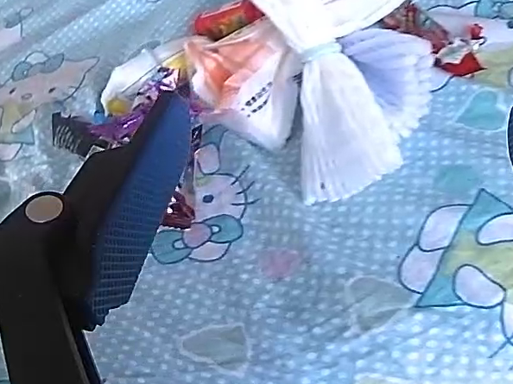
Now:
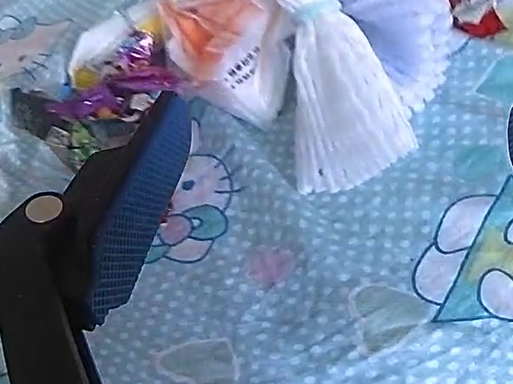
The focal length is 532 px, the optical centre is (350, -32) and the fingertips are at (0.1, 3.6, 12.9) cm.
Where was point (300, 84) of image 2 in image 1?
[305, 112]
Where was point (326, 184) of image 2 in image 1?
[327, 195]
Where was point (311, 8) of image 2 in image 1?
[316, 49]
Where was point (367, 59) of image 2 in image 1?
[362, 91]
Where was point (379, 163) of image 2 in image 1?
[371, 176]
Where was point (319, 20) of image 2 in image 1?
[323, 59]
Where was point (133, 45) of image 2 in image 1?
[161, 79]
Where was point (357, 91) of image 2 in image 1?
[353, 116]
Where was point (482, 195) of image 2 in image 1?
[457, 205]
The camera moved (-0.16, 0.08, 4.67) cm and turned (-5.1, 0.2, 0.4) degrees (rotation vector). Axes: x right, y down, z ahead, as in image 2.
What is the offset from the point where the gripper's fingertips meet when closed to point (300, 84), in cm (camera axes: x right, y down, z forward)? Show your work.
In image 1: (305, 112)
Lens distortion: too large to triangulate
Depth: about 21.4 cm
Right of the camera: about -2.1 cm
Down from the camera: about 4.8 cm
From the fingertips = (right, down, depth) - fingertips = (-2.1, 4.8, 21.4) - (0.1, 3.6, 12.9) = (-2.2, 1.2, 8.5) cm
Would closing now pinch that exact spot? no
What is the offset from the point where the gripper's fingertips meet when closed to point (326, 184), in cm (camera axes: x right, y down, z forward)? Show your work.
In image 1: (327, 195)
Lens distortion: too large to triangulate
Depth: about 20.0 cm
Right of the camera: about -0.9 cm
Down from the camera: about 8.6 cm
From the fingertips = (right, down, depth) - fingertips = (-0.9, 8.6, 20.0) - (0.1, 3.6, 12.9) = (-1.0, 5.0, 7.1) cm
Would closing now pinch that exact spot? no
